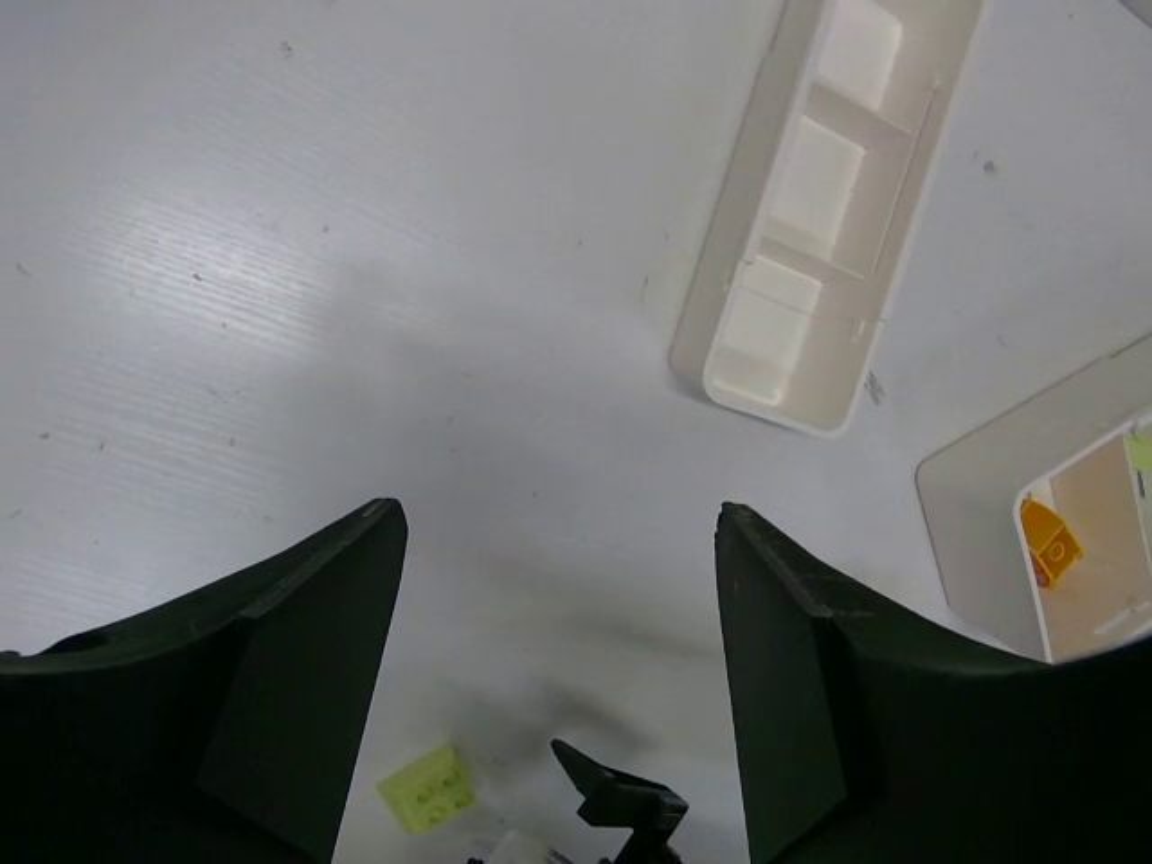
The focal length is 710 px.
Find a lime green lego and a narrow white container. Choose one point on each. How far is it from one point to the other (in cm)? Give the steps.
Lime green lego: pixel (425, 792), depth: about 39.7 cm
Narrow white container: pixel (825, 184), depth: about 43.0 cm
Gap in the image plane: about 42.8 cm
Depth gap = 43.0 - 39.7 = 3.3 cm
Straight-line distance = sqrt(gap in the image plane^2 + depth gap^2) = sqrt(42.8^2 + 3.3^2) = 42.9 cm
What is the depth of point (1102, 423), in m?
0.434
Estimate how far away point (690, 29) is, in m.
0.392
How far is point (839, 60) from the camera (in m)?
0.419
